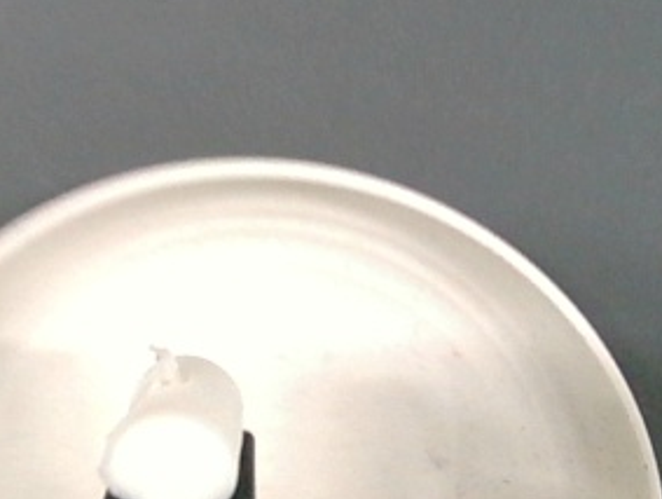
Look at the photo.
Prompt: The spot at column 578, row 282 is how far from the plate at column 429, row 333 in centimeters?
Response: Approximately 4.4 cm.

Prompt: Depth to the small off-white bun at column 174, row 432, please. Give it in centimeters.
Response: Approximately 12.9 cm.

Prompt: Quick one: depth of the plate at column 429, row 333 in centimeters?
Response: Approximately 24.2 cm.

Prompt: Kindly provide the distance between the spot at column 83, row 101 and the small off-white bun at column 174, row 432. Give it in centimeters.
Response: Approximately 13.0 cm.

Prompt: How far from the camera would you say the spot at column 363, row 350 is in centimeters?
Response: Approximately 24.4 cm.

